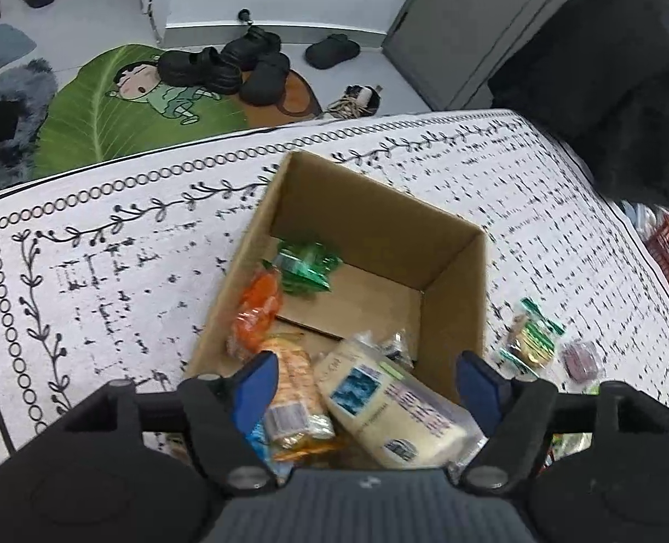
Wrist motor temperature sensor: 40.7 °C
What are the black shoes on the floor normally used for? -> They are worn on the feet to protect them when walking.
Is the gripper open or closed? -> Open
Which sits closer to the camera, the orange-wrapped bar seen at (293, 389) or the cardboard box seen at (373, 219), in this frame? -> The orange-wrapped bar
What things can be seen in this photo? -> Cardboard box, wrapped packets, patterned cloth, shoes, leaf-shaped mat, gripper
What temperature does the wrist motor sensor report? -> 40.7 °C
